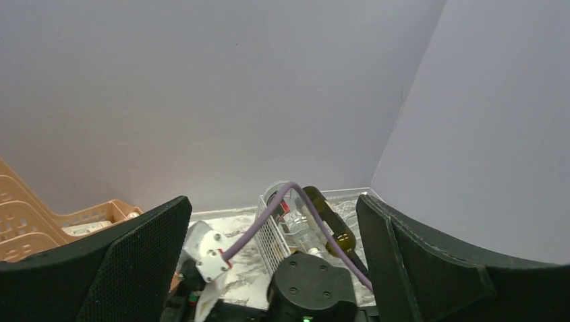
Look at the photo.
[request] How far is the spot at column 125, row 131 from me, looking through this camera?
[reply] 67.2 centimetres.
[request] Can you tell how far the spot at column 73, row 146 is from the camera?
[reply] 64.2 centimetres.
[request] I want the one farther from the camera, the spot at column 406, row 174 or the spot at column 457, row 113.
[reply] The spot at column 406, row 174.
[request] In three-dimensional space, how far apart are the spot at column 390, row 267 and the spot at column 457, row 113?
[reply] 90.2 centimetres.
